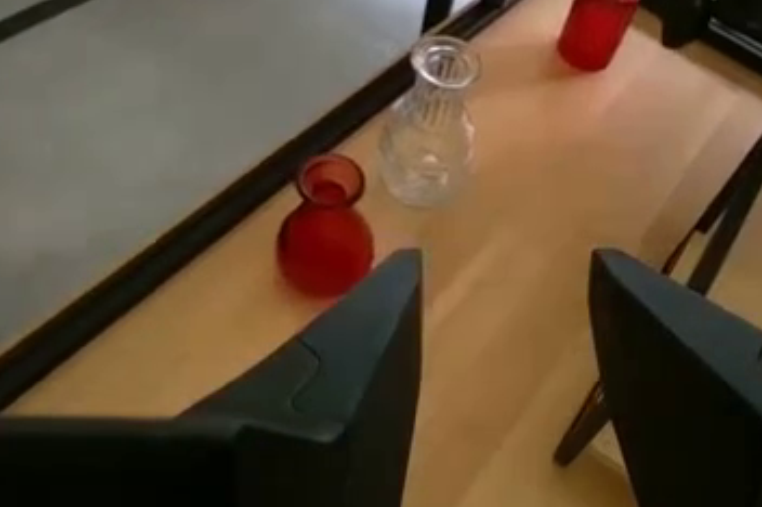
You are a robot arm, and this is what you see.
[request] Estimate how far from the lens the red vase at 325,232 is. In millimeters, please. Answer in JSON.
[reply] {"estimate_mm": 458}
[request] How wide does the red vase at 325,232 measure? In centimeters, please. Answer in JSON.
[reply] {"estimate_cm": 5.6}
